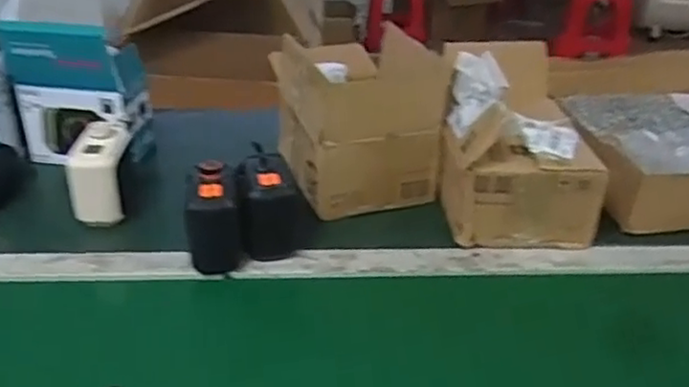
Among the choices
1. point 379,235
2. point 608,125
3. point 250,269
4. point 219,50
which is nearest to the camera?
point 250,269

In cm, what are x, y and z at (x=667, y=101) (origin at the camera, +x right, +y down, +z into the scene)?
(51.6, -14.7, 110.0)

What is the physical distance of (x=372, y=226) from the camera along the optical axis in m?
0.843

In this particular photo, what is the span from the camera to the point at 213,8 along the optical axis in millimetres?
2040

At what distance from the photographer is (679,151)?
0.886 meters

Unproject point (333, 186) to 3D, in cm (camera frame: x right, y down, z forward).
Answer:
(-1.3, -0.8, 80.6)

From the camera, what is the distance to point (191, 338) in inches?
28.22

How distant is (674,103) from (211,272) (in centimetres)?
79.0

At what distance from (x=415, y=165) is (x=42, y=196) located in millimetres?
473

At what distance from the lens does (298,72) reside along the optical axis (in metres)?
0.840

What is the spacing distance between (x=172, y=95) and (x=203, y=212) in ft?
5.161

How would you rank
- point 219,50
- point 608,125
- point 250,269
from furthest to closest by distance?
1. point 219,50
2. point 608,125
3. point 250,269

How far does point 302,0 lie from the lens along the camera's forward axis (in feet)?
7.515

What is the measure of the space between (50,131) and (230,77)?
1.263m

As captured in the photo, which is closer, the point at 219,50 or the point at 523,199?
the point at 523,199

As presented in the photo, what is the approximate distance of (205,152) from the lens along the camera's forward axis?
1.098 metres

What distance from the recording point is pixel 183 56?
212.6 cm

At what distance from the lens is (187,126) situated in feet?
3.571

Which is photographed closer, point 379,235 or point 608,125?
point 379,235

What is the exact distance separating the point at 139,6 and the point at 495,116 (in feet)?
5.984

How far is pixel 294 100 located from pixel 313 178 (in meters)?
0.111

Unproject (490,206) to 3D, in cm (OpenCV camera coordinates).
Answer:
(15.7, 1.4, 74.1)

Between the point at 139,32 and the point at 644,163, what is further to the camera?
the point at 139,32
